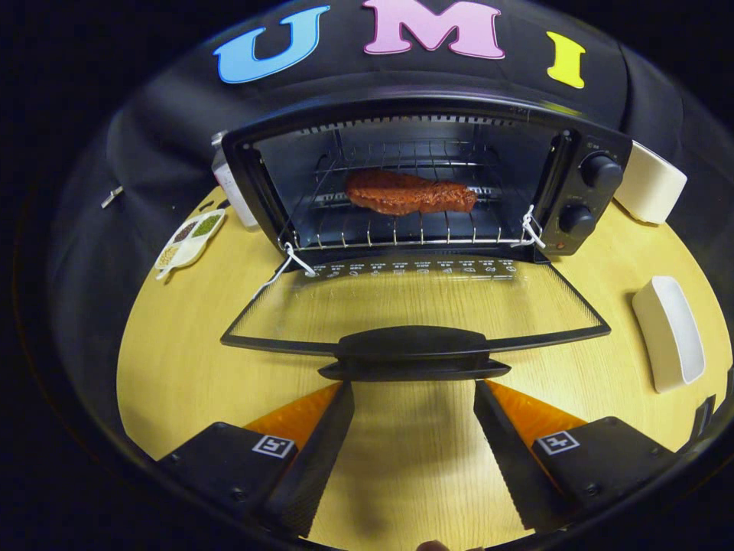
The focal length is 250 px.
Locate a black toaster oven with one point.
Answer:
(588,191)

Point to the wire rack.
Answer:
[404, 229]

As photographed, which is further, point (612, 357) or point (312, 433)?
point (612, 357)

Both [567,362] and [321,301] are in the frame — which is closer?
[567,362]

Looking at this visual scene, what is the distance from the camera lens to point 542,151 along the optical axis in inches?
5.45

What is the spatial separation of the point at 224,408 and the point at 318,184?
1.028 ft

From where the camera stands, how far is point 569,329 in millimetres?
168

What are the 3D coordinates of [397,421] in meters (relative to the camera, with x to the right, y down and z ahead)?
(0.019, 0.128, 0.161)

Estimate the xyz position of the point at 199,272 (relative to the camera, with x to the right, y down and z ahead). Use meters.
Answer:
(-0.273, -0.010, 0.337)

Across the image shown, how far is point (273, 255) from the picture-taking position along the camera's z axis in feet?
1.038

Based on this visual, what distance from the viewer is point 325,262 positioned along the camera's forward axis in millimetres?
277

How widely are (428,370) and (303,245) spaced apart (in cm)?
19.2

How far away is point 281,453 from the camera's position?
63 mm

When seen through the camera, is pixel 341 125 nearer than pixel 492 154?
Yes

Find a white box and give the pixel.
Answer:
(649,184)

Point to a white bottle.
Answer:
(232, 187)

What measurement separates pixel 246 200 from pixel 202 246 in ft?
0.762

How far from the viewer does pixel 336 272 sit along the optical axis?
0.885 ft

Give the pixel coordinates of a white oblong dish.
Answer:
(670, 333)

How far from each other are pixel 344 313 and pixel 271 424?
151mm

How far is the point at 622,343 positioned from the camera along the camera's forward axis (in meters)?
0.137

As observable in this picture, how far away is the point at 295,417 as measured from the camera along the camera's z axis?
0.331 ft
